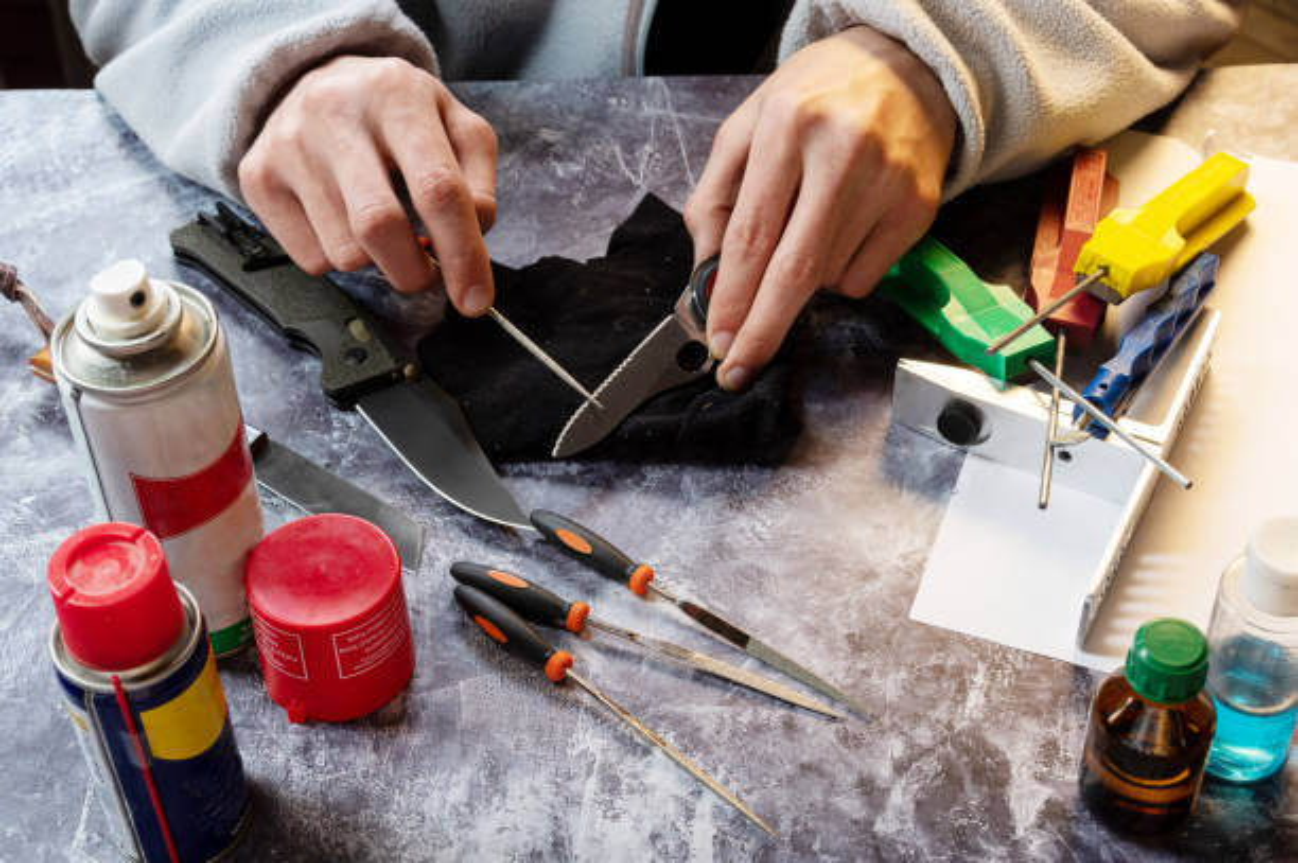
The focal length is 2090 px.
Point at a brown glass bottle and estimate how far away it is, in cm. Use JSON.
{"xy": [1150, 732], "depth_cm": 73.3}
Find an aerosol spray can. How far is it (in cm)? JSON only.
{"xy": [166, 431], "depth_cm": 71.9}
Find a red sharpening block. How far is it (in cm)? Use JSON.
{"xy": [1067, 240], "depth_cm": 95.1}
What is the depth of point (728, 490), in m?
0.876
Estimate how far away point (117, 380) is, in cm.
70.4
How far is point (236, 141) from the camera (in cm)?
96.8
